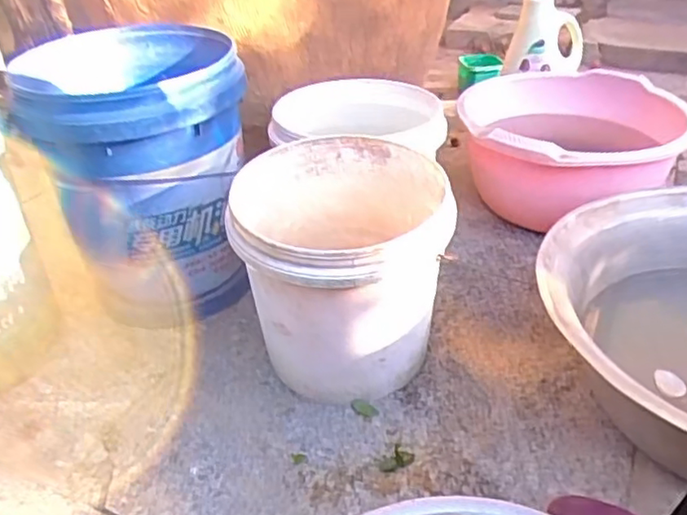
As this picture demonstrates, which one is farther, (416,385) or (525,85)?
(525,85)

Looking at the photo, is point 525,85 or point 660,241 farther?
point 525,85

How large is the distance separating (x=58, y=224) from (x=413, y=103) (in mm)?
679

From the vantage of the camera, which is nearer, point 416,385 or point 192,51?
point 416,385

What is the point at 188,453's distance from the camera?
794mm

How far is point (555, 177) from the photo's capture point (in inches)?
42.07

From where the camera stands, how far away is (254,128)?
119.2 centimetres

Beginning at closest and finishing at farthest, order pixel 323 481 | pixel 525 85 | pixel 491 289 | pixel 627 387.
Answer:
pixel 627 387 → pixel 323 481 → pixel 491 289 → pixel 525 85

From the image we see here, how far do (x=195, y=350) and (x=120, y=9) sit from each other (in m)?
0.604

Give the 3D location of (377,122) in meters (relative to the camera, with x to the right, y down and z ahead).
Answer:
(0.059, -0.231, 1.102)

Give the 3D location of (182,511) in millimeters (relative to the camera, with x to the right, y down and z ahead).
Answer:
(-182, 288, 730)

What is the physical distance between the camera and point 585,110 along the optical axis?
4.414ft

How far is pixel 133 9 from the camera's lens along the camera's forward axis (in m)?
1.077

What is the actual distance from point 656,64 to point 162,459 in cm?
191.2

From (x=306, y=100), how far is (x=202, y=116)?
27.2cm

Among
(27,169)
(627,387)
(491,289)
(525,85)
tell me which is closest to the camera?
(627,387)

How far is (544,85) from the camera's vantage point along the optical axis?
1.337 meters

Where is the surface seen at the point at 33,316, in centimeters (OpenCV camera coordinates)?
(-42.8, 8.1, 88.8)

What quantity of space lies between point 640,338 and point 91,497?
80.0cm

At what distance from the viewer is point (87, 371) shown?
934 millimetres

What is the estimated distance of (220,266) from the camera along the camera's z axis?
0.964 metres

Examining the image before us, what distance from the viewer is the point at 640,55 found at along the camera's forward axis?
6.684 feet

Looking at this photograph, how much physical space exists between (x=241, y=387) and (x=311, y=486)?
191 millimetres
